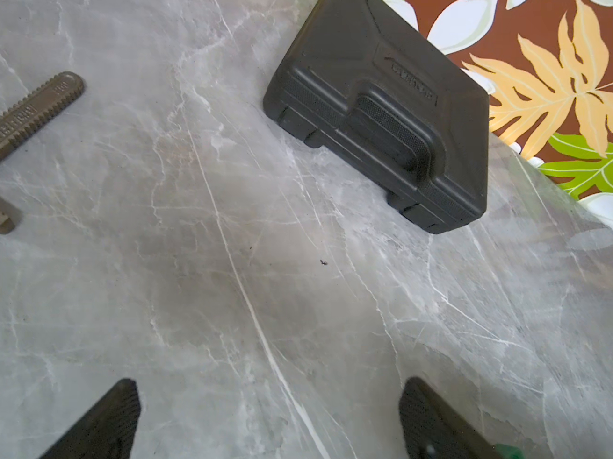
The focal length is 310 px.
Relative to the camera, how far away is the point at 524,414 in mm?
351

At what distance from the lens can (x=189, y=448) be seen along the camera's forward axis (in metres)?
0.189

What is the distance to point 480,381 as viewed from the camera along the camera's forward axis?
0.336 meters

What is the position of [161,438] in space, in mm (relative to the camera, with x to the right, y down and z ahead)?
(-88, 118, 183)

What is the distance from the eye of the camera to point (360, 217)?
0.325 m

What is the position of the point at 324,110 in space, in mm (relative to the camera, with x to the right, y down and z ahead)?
(14, -96, 273)

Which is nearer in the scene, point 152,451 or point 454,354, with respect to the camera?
point 152,451

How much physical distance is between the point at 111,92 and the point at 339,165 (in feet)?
0.717

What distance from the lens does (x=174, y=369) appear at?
0.198 meters

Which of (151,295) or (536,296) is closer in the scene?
(151,295)

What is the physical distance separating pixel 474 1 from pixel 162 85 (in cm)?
41.2

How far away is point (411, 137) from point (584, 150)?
1.359 feet

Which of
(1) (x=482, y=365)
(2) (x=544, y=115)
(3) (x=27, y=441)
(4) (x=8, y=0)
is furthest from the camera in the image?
(2) (x=544, y=115)

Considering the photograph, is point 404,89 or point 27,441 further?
point 404,89

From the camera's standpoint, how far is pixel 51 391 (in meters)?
0.162

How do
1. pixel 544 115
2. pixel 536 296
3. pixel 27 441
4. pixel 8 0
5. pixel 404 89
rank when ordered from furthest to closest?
pixel 544 115, pixel 536 296, pixel 404 89, pixel 8 0, pixel 27 441

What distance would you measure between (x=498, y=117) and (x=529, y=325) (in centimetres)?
31.1

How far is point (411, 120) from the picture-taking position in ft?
1.019

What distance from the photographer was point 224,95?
0.942 ft

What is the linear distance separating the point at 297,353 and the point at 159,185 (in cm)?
16.0

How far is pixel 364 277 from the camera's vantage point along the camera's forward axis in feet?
0.994

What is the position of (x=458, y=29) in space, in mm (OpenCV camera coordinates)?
(207, -260, 457)

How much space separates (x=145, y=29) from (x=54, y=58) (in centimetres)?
8.3
